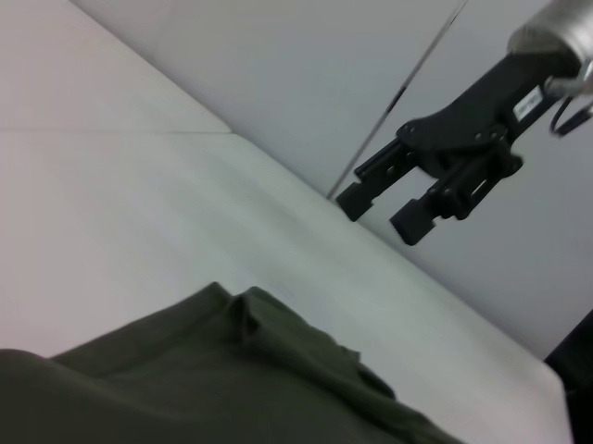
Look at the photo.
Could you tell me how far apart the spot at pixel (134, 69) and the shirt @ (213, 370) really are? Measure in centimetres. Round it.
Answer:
~61 centimetres
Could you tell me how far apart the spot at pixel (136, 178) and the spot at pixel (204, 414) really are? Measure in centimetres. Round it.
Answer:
~29 centimetres
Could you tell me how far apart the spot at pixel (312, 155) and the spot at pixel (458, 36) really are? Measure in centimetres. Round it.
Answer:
~26 centimetres
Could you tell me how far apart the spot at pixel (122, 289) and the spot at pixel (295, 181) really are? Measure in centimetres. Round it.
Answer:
~48 centimetres
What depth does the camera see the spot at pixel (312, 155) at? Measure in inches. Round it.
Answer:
It's about 34 inches away.
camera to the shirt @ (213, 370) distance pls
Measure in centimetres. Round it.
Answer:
Somewhere near 36 centimetres.
